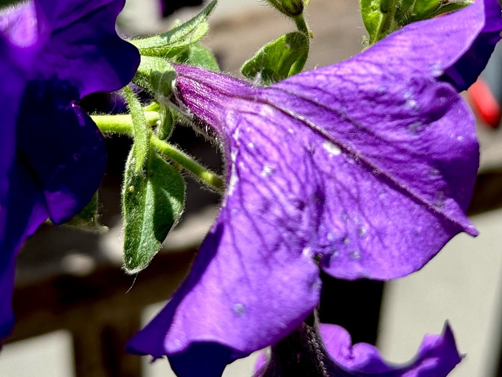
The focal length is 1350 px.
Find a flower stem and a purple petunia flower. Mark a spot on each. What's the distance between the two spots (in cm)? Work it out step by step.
Flower stem: at (160, 145), depth ≈ 21.1 cm
Purple petunia flower: at (327, 184), depth ≈ 19.3 cm
Offset in the image plane ≈ 2.6 cm
Depth offset = 21.1 − 19.3 = 1.8 cm
Straight-line distance = √(offset in the image plane² + depth offset²) = √(2.6² + 1.8²) = 3.2 cm
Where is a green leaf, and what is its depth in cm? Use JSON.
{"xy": [149, 208], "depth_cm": 20.1}
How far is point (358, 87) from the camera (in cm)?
19.6
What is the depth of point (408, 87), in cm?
19.2
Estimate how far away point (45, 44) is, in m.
0.191
